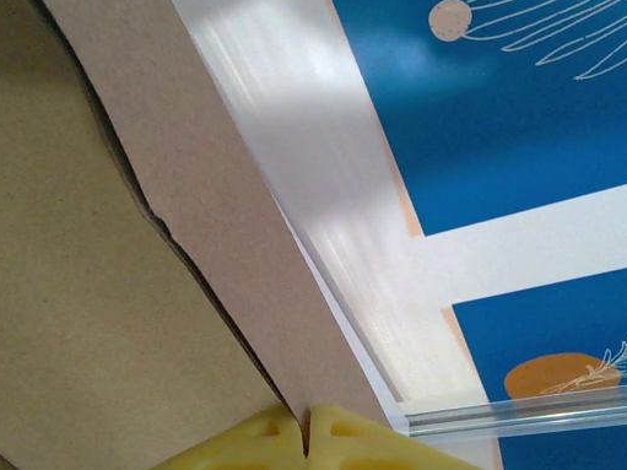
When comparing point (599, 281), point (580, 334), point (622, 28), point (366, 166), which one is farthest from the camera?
point (580, 334)

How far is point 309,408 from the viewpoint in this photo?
89mm

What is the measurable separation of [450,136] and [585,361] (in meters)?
0.428

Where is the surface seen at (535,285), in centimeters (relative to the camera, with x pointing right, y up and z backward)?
(27.9, -6.4, -61.1)

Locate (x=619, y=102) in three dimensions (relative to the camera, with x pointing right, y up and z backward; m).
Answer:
(0.284, 0.123, -0.456)

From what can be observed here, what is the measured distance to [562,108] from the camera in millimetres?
464

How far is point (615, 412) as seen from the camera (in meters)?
0.719

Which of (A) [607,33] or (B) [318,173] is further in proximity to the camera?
(B) [318,173]

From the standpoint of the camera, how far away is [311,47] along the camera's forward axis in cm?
45.1

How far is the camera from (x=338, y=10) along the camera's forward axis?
1.405 feet

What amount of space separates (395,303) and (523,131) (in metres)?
0.278

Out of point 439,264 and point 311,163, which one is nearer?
point 311,163

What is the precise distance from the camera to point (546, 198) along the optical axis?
52.8 centimetres

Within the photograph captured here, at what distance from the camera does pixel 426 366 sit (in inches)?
29.04

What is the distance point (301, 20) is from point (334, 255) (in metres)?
0.283

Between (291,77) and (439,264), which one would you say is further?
(439,264)

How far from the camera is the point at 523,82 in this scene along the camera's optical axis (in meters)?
0.453

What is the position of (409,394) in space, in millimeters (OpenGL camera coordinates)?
(157, -263, -790)

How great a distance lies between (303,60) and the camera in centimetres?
45.9

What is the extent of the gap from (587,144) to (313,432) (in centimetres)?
50.4

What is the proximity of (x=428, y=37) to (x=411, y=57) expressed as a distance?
0.022 meters

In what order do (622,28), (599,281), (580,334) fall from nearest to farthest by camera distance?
(622,28) < (599,281) < (580,334)

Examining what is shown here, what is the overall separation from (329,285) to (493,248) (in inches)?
8.30
